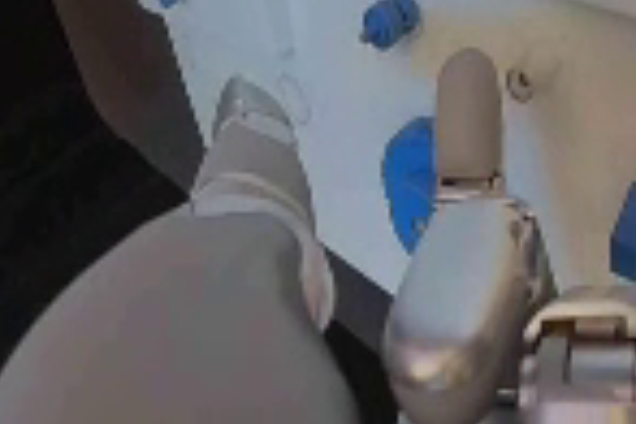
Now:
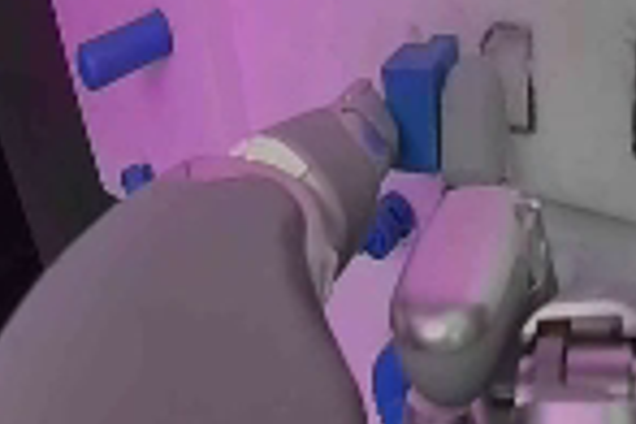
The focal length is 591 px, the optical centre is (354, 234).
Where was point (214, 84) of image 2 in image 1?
out of view
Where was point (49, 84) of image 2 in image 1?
out of view
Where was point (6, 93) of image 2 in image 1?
out of view
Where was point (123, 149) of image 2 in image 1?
out of view
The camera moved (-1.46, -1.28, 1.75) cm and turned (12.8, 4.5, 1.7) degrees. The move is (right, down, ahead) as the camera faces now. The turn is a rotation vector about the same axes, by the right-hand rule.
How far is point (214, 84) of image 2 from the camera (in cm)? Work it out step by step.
Same point in image 1: out of view, so can't triangulate
Depth by eye ~ 21.6 cm
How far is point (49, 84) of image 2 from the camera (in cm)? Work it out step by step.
Same point in image 1: out of view, so can't triangulate
Depth by eye ~ 38.7 cm
